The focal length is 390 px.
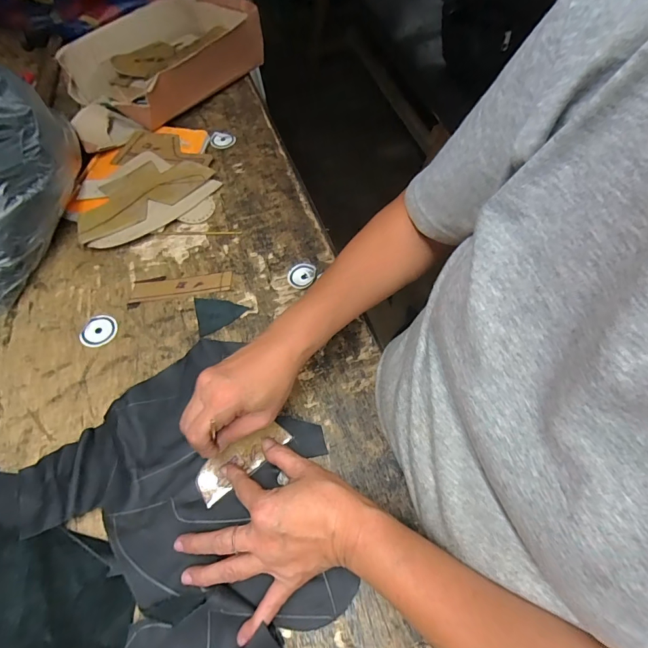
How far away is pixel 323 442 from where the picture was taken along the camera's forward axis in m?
0.367

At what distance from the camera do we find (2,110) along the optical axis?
398 millimetres

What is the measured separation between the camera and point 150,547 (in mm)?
317

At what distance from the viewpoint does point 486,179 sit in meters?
0.265

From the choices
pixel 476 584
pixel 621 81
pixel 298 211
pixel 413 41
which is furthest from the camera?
pixel 413 41

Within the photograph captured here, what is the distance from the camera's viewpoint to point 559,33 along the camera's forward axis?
0.200 meters

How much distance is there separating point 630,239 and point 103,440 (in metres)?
0.414

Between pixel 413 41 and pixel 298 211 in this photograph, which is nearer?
pixel 298 211

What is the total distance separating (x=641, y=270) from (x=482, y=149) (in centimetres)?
14.5

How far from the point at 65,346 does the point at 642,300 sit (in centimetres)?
48.9

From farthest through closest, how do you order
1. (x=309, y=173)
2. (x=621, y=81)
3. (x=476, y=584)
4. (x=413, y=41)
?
(x=309, y=173) > (x=413, y=41) > (x=476, y=584) > (x=621, y=81)

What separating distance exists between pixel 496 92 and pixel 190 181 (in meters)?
0.415

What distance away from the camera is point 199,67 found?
22.96 inches

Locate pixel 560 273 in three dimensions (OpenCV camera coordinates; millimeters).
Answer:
(121, -26, 198)

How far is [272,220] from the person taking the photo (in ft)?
1.697

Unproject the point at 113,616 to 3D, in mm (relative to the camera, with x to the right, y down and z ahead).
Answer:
(-160, 223, 295)

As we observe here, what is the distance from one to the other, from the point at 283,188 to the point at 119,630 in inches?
19.77

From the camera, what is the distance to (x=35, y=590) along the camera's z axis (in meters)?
0.301

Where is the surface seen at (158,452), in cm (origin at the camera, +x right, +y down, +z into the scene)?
(-15.1, 11.7, 35.4)

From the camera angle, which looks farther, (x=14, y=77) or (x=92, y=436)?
(x=14, y=77)

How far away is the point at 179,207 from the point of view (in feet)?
1.696

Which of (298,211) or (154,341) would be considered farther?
(298,211)

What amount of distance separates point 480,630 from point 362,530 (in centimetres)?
9.0
